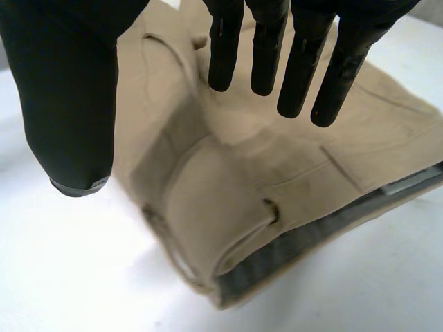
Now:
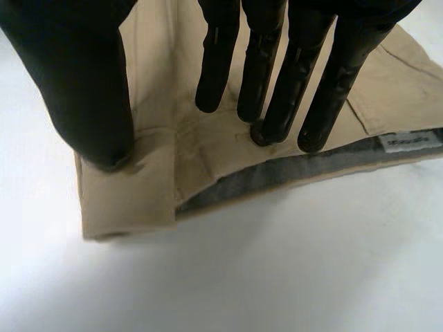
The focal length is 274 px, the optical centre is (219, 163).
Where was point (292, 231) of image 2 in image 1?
[311, 294]
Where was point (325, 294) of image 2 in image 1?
out of view
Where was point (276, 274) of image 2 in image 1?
out of view
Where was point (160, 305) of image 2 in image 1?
out of view
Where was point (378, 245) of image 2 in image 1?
[398, 293]
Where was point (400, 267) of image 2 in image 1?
[425, 312]
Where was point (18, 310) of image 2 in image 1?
out of view
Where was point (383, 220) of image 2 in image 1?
[397, 264]
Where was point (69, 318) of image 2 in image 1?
out of view
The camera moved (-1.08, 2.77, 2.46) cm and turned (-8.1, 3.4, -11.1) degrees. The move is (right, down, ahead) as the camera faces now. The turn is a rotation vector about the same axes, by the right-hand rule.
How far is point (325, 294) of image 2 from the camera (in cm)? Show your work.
Match in image 1: out of view, so can't triangulate
Estimated depth ≈ 15.2 cm
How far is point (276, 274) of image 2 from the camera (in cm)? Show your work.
Match in image 1: out of view, so can't triangulate
Estimated depth ≈ 15.1 cm
